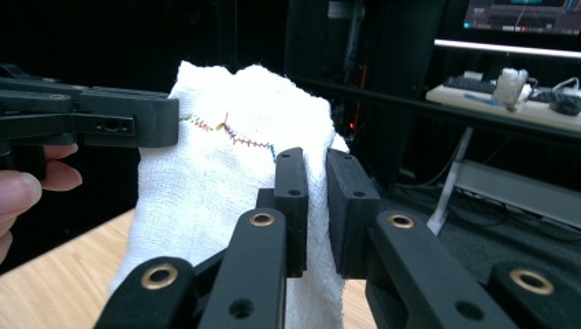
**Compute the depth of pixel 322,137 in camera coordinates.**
4.5 inches

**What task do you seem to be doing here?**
Handling a piece of cloth

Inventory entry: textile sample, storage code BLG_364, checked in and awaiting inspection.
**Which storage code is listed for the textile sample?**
BLG_364

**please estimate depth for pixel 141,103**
5.4 inches

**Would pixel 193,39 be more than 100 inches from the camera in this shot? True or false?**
false

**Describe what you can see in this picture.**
Black gripper jaws are at a piece of white cloth with colored stitching above a wooden surface, with another black gripper and a person's fingers at the left and a desk with equipment in the background.

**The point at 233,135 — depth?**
5.0 inches

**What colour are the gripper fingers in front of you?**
Black

